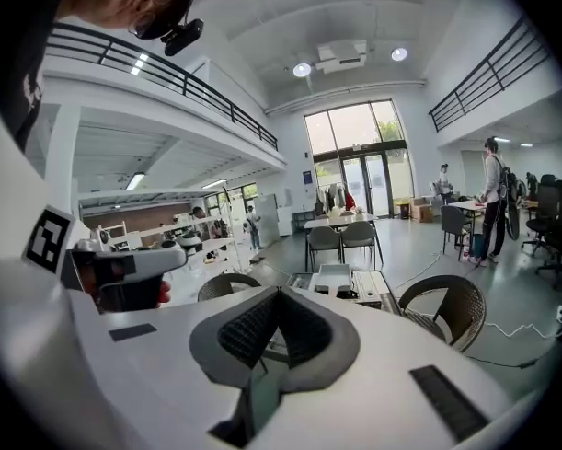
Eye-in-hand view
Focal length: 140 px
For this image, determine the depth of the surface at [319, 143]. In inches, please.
About 182.0 in
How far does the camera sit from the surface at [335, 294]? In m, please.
About 0.579 m
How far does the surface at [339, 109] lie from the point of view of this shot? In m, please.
About 4.083 m
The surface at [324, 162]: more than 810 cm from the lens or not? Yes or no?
No
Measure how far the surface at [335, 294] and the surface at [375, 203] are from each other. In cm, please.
About 495.7 cm
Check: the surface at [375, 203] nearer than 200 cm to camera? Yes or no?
No
